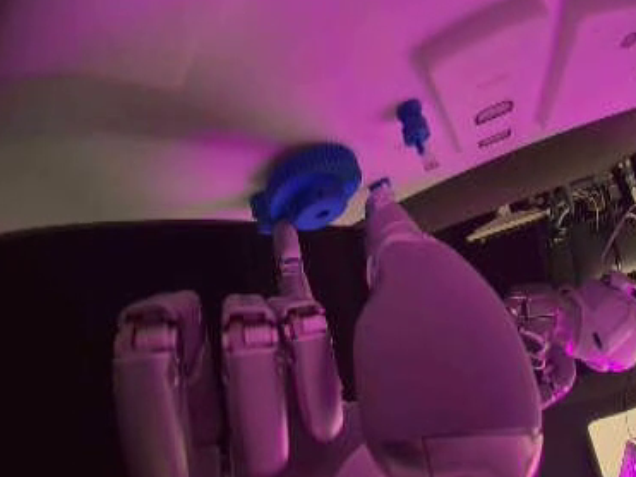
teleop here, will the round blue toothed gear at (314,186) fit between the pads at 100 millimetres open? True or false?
True.
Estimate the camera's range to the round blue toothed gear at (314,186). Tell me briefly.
Close to 128 millimetres.
